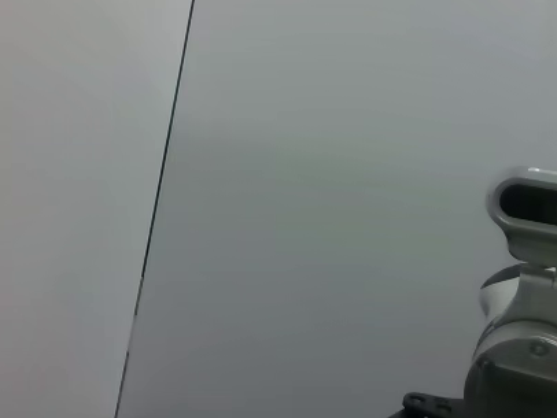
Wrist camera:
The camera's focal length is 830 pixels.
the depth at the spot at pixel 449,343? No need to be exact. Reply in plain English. Relative to the camera, the spot at pixel 449,343 sits at a depth of 912 millimeters.
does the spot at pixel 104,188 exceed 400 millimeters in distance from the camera yep
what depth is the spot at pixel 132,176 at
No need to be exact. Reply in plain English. The camera sees the spot at pixel 132,176 at a depth of 911 millimeters.
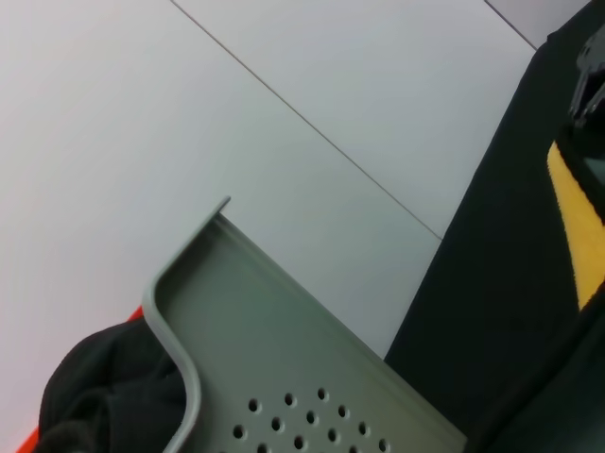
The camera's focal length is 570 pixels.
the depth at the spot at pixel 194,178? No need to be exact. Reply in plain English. Relative to the camera, the spot at pixel 194,178 sits at a depth of 478 millimeters.
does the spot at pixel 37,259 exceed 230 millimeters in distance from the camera yep
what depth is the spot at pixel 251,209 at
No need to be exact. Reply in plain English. The camera sees the spot at pixel 251,209 at a depth of 481 millimeters.
